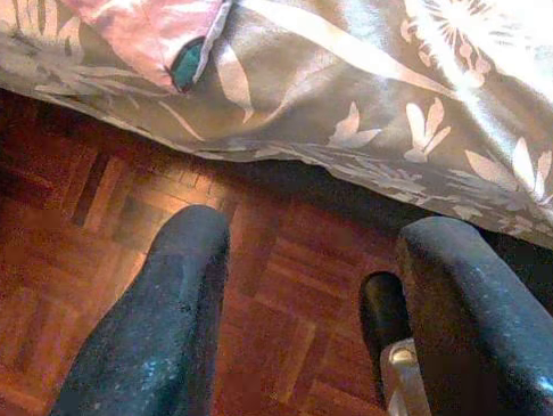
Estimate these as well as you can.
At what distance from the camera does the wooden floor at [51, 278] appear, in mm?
748 millimetres
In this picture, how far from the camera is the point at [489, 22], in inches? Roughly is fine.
10 inches
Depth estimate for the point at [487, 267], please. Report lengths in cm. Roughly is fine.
7 centimetres
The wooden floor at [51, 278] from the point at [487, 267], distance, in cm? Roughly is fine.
79 centimetres
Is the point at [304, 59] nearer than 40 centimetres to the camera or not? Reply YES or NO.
YES
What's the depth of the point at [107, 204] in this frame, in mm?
741 millimetres
